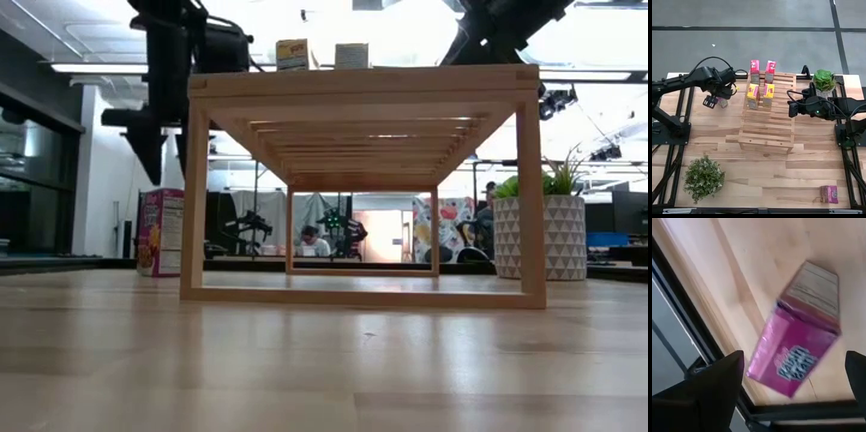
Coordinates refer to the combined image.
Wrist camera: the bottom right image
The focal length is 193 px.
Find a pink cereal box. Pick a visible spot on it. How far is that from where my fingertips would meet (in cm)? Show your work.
Where the fingertips would meet: pixel (797, 360), depth ≈ 11.0 cm
Pink cereal box: pixel (796, 345), depth ≈ 12.1 cm
Ahead = object depth − fingertip depth = 12.1 − 11.0 = 1.1 cm
Right of the fingertips ≈ 0.0 cm
Down from the fingertips ≈ -0.7 cm
Distance = √(ahead² + right² + down²) = √(1.1² + 0.0² + (-0.7)²) = 1.3 cm
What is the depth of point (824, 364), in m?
0.271
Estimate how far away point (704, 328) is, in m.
0.290
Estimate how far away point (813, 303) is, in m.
0.123
